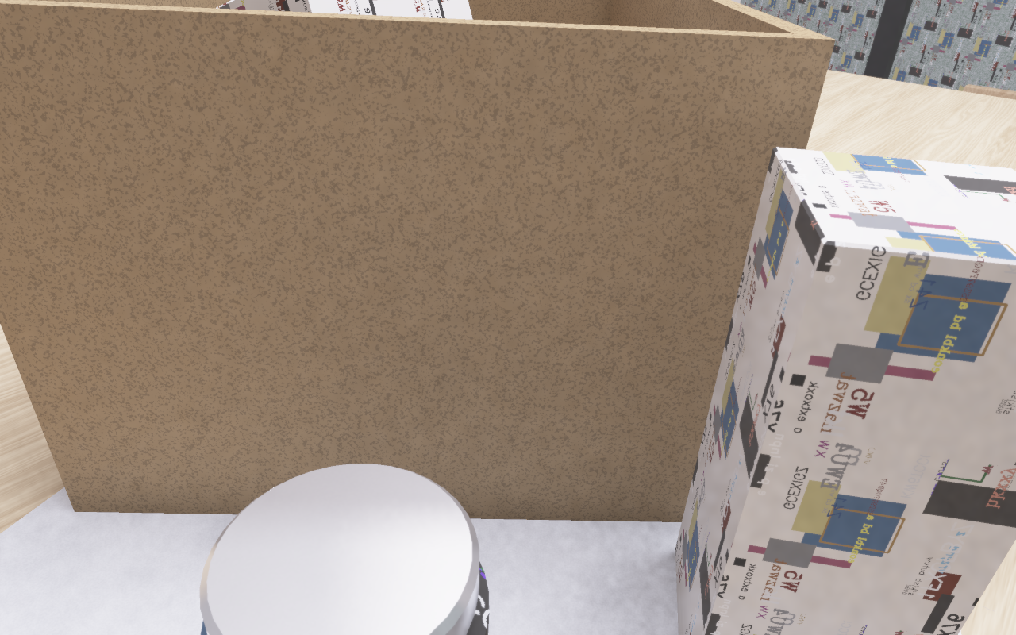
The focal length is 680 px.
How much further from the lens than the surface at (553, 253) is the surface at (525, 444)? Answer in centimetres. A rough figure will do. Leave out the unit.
5
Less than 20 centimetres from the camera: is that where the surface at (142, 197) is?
nope
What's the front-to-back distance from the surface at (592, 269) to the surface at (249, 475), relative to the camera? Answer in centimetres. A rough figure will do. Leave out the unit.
5
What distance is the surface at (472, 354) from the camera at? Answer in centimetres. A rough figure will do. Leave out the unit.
28
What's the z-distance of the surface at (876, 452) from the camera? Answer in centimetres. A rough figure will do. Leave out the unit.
18
